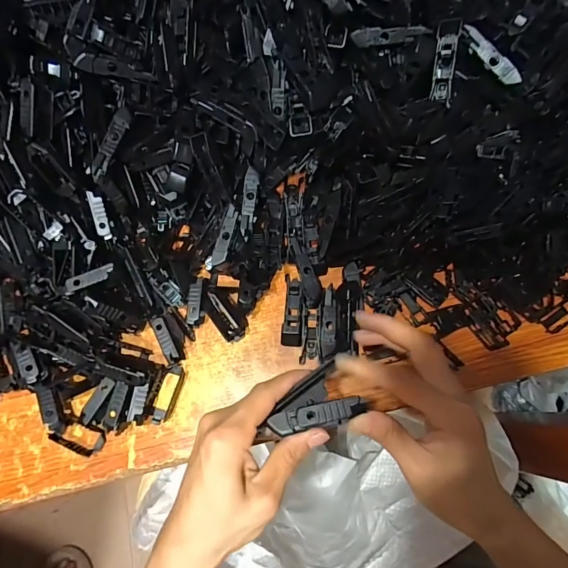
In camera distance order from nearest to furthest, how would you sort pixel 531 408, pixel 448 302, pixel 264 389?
pixel 264 389
pixel 448 302
pixel 531 408

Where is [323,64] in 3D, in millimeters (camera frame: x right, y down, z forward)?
(35, -194, 341)

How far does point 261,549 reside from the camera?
1.138 ft

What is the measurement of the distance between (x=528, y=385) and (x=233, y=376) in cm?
73.3

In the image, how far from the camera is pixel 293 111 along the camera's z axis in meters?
0.335

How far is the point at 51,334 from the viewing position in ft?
1.091

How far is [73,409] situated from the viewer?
350 millimetres

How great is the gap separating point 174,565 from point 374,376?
0.156 meters

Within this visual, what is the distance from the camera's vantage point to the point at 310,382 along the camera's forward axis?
0.851ft

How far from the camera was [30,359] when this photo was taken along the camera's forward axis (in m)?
0.337

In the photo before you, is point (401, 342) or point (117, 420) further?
point (117, 420)

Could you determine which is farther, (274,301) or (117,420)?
(274,301)

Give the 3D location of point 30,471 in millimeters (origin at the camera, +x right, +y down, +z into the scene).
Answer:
(-220, 163, 334)

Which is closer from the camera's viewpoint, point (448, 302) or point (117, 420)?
point (117, 420)

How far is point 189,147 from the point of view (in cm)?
33.0

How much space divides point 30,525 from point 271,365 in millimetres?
847

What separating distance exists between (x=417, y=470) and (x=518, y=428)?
772mm

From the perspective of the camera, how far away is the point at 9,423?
35.0cm

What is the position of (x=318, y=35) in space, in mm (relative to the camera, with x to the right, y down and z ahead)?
(30, -218, 337)

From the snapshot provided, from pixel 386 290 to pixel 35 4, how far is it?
39.3 centimetres

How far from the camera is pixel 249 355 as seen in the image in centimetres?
35.8

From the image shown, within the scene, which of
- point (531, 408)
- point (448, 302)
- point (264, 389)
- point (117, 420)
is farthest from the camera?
point (531, 408)
